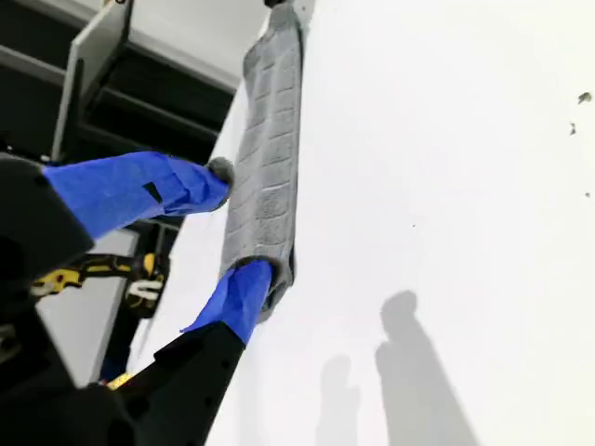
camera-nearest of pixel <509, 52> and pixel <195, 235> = pixel <509, 52>
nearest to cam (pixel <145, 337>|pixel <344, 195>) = pixel <344, 195>
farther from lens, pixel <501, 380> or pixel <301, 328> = pixel <301, 328>
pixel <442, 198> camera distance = 151 millimeters
